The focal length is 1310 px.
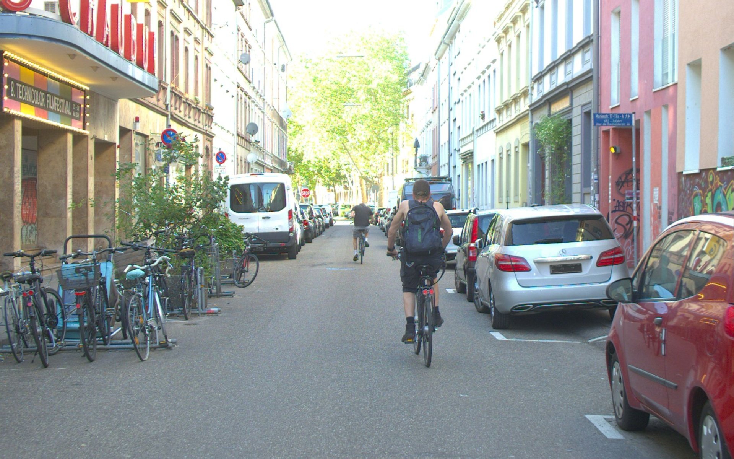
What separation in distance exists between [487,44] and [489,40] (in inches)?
14.2

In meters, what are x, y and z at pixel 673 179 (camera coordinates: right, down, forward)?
(5.71, -0.83, 24.22)

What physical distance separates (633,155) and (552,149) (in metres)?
7.76

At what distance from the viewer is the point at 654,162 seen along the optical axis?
25794 mm

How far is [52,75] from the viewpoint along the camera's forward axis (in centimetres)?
2526

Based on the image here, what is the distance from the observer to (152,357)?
13.2 m

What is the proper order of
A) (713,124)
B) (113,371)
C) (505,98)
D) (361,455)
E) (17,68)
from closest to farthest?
(361,455), (113,371), (713,124), (17,68), (505,98)

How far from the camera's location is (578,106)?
116 feet

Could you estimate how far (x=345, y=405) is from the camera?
989 centimetres

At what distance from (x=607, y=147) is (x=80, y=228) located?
39.4 feet

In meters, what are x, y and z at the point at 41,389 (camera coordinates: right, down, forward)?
(-2.77, 1.40, 11.21)

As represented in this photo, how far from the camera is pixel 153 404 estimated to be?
10223 millimetres

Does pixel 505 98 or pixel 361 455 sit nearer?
pixel 361 455

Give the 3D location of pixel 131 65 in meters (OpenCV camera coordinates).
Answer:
(-4.79, -3.24, 26.88)

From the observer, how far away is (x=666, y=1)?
24.8 m

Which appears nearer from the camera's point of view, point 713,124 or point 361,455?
point 361,455

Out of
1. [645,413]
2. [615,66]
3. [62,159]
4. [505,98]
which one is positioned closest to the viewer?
[645,413]

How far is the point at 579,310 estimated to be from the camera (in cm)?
1641

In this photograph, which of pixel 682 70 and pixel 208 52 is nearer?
pixel 682 70

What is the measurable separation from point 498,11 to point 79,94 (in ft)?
108

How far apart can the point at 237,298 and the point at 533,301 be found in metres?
7.18

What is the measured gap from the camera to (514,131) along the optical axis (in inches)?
2005

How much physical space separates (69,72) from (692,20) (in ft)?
40.6
